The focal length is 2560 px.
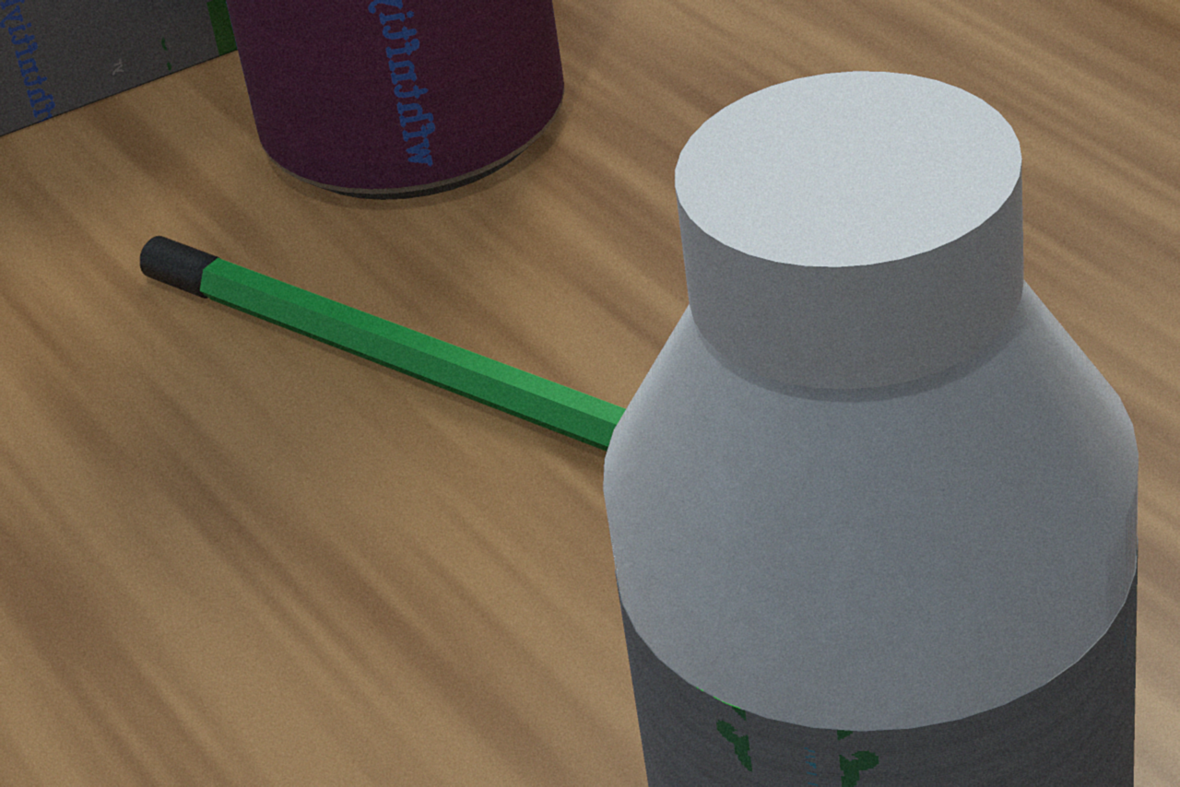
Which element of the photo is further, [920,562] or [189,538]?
[189,538]

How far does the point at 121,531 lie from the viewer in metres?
0.366

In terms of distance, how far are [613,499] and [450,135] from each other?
181mm

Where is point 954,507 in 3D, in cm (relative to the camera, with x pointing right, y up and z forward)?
(3.2, -1.0, 22.2)

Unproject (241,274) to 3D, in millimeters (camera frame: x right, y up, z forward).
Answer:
(-54, 19, 401)

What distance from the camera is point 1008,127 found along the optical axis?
8.82 inches

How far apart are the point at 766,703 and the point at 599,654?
4.10 inches

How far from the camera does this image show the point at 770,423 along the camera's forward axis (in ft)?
0.733

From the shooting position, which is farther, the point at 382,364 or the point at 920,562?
the point at 382,364

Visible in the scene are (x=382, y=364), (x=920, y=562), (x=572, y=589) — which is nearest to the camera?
(x=920, y=562)

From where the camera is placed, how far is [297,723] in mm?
332

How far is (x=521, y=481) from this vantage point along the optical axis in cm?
36.4

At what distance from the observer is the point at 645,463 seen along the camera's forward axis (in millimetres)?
236

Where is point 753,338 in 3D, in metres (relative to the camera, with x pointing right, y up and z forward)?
(0.014, 0.005, 0.220)

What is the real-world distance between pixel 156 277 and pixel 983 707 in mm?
213

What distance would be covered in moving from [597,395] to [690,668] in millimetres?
143

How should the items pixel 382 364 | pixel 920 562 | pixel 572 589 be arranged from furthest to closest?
pixel 382 364
pixel 572 589
pixel 920 562

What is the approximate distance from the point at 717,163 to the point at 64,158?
0.804ft

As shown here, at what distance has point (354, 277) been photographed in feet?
1.339

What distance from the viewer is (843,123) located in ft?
0.747

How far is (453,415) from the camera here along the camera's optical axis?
1.240 feet

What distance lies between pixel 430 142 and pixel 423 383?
0.048 m
